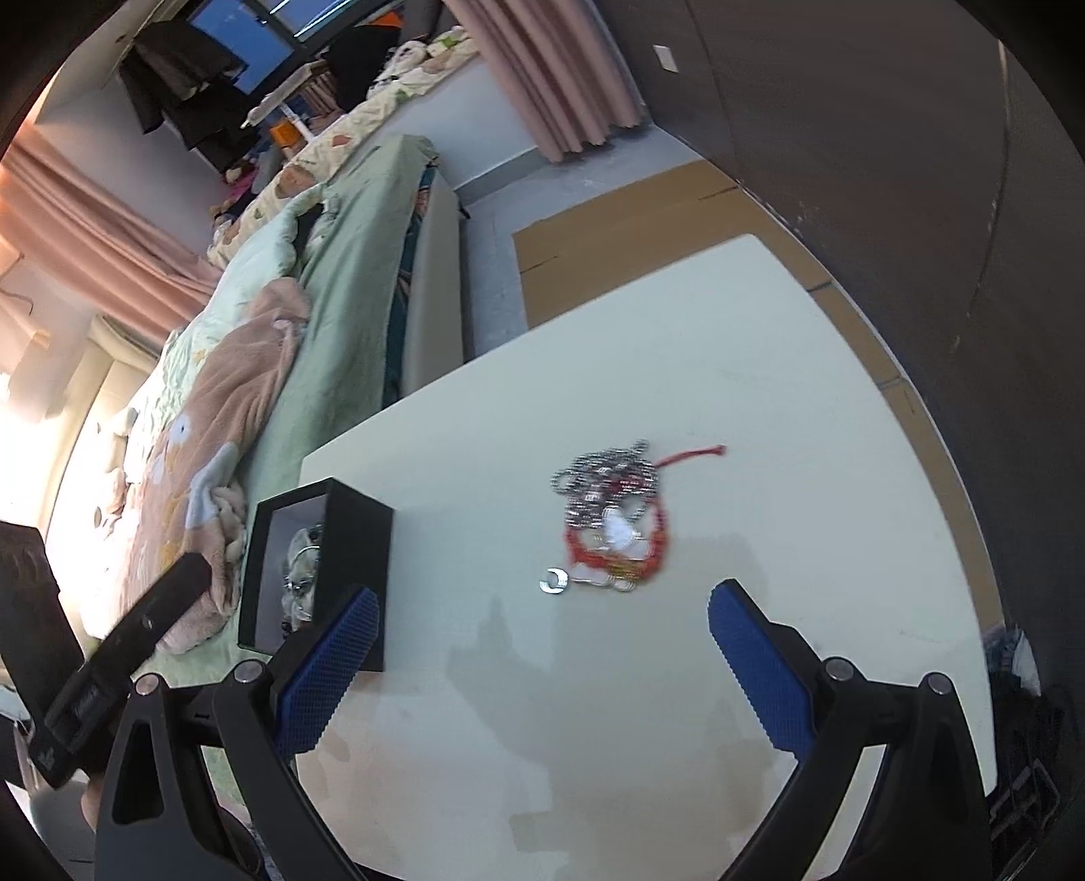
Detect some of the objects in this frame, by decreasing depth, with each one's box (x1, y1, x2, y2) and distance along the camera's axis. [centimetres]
- brown cardboard sheet: [513, 161, 829, 327], 103.5 cm
- bed: [145, 136, 463, 686], 66.3 cm
- brown cardboard sheet: [812, 285, 900, 387], 54.6 cm
- pink blanket: [115, 279, 309, 653], 36.9 cm
- silver jewelry: [284, 545, 320, 596], 25.0 cm
- black box: [238, 478, 393, 672], 24.2 cm
- silver jewelry: [551, 440, 657, 529], 21.2 cm
- silver jewelry: [539, 568, 569, 594], 20.9 cm

